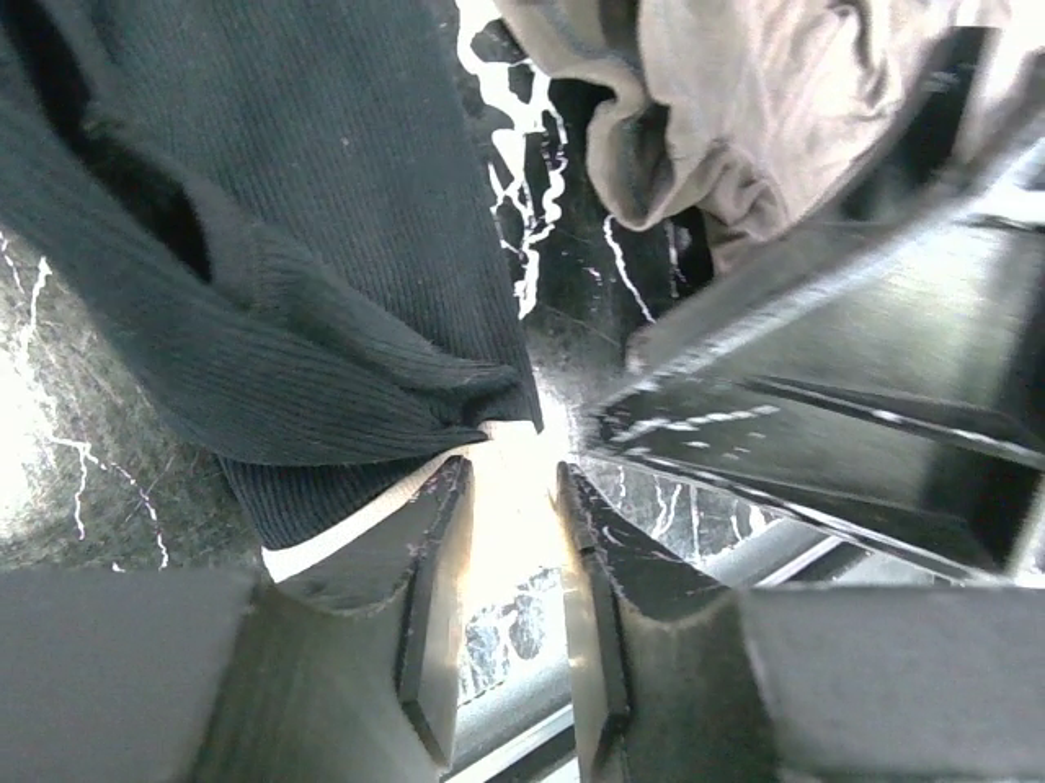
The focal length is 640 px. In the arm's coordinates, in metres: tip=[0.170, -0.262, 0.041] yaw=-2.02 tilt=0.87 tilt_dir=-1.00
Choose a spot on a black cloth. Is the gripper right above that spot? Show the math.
Black cloth: pixel (249, 178)
Going straight down, the gripper lands at: (492, 468)
Offset right in the picture ~ -0.053 m
Offset up in the picture ~ 0.066 m
Picture right, in the arm's axes = (cos(yaw), sin(yaw)) = (cos(-2.02), sin(-2.02)) = (-0.434, -0.901)
Picture up, in the arm's axes = (-sin(yaw), cos(yaw)) = (0.901, -0.434)
Move = offset right * picture right + offset up * picture up = -0.053 * (-0.434, -0.901) + 0.066 * (0.901, -0.434) = (0.082, 0.019) m
New position = tip + move = (0.170, -0.262) + (0.082, 0.019) = (0.252, -0.243) m
Length of the move = sqrt(0.082**2 + 0.019**2) = 0.084 m
Lined up (within 0.02 m)? 0.084 >= 0.02, so no
